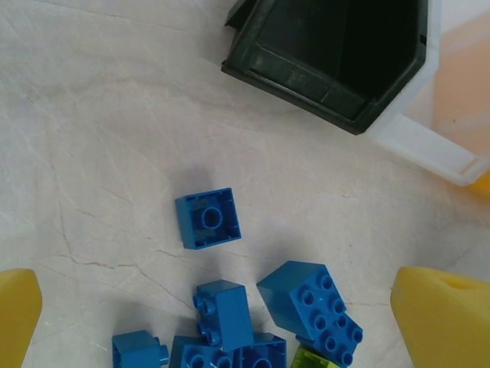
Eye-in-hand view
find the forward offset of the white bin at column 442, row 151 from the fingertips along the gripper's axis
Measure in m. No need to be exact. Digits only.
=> 0.18
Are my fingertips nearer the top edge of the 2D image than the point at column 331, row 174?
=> no
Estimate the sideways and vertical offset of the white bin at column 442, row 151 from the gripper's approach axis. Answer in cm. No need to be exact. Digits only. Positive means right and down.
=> (18, 5)
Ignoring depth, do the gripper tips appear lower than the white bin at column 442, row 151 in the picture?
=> yes
